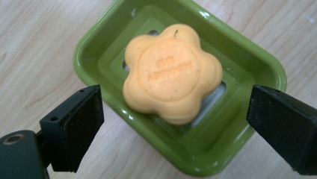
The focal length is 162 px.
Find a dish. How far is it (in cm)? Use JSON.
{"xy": [261, 63], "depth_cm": 10.0}
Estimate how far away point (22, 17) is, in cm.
16.4
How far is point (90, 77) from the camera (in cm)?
10.8
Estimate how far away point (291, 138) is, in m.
0.061
